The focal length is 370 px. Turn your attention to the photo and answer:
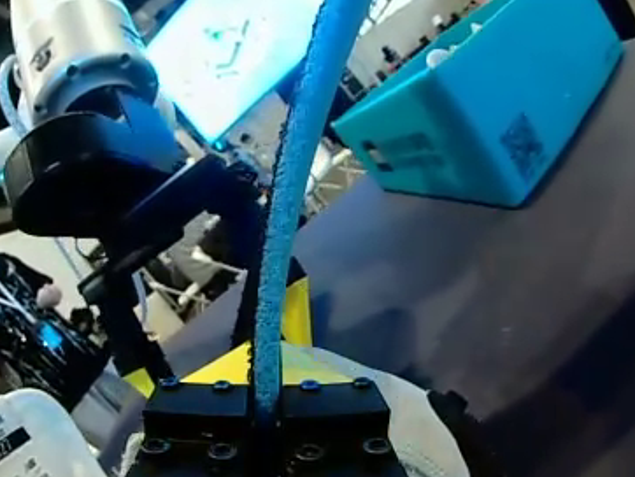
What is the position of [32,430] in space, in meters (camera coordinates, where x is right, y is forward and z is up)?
(-0.134, 0.123, -0.100)

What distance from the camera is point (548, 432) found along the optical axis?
5.13 inches

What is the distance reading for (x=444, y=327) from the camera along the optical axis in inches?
9.95

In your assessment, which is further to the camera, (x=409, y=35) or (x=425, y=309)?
(x=409, y=35)

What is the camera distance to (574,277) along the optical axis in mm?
190

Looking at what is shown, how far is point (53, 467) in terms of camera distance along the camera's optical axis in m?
0.120

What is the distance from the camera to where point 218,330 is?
63.1cm

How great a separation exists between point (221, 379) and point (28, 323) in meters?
1.488

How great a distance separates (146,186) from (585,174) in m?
0.321

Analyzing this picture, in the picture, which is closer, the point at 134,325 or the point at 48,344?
the point at 134,325

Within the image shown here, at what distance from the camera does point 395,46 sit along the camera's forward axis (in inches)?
224.39

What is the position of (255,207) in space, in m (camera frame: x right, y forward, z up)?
(-0.031, 0.183, 0.015)

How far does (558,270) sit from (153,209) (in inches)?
9.74

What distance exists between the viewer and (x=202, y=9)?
1.457m

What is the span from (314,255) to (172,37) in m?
1.548

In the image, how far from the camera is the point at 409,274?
0.349 m

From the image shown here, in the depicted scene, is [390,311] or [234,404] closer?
[234,404]
